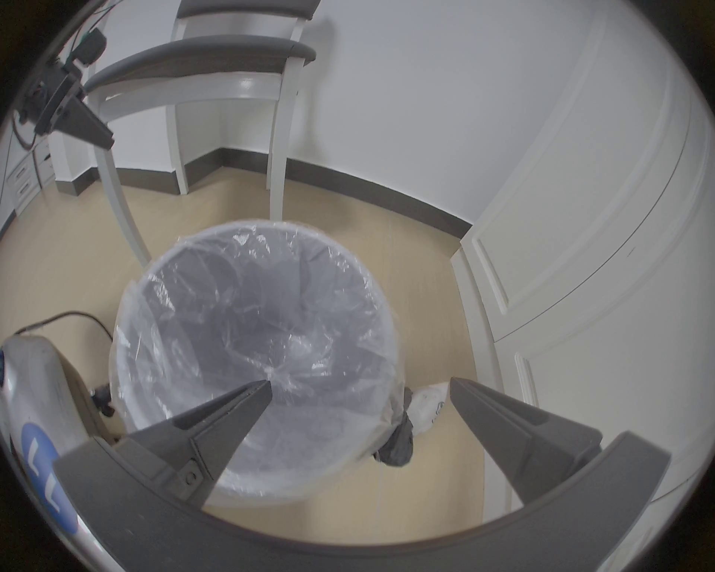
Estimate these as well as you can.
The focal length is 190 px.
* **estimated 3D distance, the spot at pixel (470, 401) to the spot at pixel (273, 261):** 214 millimeters
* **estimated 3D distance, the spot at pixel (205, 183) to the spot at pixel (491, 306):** 1073 millimeters
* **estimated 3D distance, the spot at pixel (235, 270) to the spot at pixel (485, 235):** 647 millimeters
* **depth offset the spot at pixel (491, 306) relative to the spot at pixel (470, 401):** 377 millimeters
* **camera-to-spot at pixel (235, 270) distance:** 188 millimeters
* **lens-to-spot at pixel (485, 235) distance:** 526 millimeters
